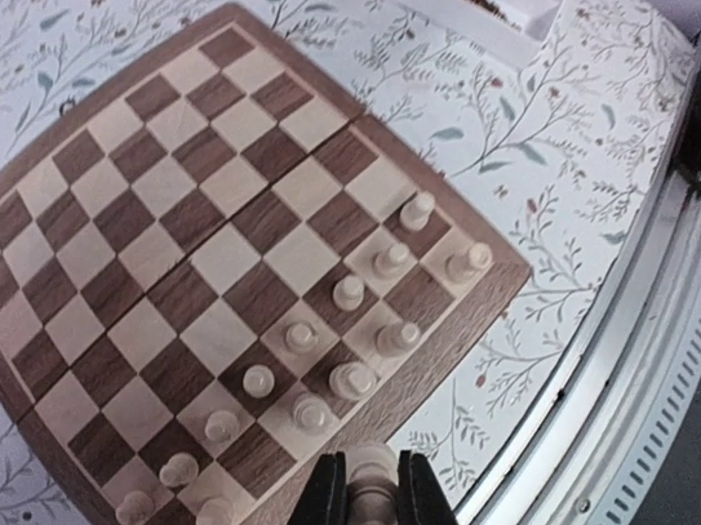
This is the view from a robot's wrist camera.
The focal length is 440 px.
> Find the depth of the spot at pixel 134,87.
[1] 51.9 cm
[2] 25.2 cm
2
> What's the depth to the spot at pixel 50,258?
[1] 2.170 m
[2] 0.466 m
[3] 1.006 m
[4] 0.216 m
4
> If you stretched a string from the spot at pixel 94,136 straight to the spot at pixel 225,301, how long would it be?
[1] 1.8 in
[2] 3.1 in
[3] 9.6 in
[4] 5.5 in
4
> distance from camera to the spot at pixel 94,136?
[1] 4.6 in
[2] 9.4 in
2
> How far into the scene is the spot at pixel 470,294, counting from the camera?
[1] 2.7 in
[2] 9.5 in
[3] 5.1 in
2
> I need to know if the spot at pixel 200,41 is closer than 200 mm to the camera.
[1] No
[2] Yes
1
